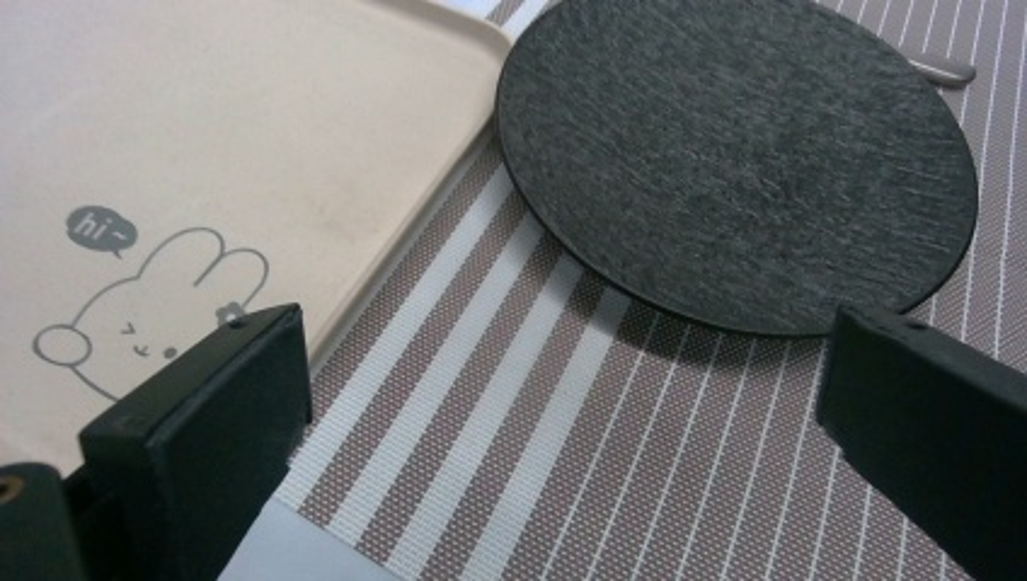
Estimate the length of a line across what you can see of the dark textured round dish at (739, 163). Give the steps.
Real size: about 20.1 cm
Edges: (509, 168), (972, 168)
Size in the image = 972 - 509 = 463 px
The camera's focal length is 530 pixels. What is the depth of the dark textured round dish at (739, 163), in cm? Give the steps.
Distance = focal length * real size / size in the image = 530 * 20.1 / 463 = 23.0 cm
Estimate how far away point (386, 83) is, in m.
0.260
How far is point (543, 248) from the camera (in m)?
0.224
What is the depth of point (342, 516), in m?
0.172
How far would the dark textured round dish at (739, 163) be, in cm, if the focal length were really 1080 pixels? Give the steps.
Distance = focal length * real size / size in the image = 1080 * 20.1 / 463 = 46.9 cm
